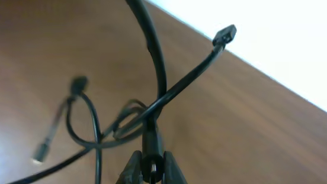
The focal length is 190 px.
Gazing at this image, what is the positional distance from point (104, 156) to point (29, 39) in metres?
0.388

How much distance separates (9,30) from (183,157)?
55.9 centimetres

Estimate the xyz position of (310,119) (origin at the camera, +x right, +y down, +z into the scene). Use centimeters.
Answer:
(31.8, 5.9, 42.8)

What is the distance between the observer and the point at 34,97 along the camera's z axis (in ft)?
1.309

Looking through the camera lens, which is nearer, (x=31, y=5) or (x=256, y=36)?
(x=256, y=36)

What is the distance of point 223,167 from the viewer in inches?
14.05

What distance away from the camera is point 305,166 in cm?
37.1

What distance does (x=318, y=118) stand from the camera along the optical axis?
0.430 meters

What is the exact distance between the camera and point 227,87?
1.498ft

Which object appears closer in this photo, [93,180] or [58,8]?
[93,180]

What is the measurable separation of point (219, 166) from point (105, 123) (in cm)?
23.2

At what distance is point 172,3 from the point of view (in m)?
0.550

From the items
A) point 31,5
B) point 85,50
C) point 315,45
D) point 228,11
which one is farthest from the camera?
point 31,5

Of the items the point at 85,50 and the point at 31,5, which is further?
the point at 31,5

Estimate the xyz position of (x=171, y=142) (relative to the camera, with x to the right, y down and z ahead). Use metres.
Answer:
(0.015, 0.099, 0.373)

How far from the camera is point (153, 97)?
42.5cm

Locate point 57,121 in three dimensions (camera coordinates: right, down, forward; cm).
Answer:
(-21.3, 6.0, 37.6)

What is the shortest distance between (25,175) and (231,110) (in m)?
0.412

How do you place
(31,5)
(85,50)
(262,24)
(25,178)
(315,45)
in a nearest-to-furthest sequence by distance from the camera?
(25,178) < (315,45) < (262,24) < (85,50) < (31,5)

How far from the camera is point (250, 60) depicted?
0.489 meters

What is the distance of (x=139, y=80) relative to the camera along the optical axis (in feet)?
1.466

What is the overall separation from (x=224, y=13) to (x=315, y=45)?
7.60 inches

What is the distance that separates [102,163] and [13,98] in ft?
0.806
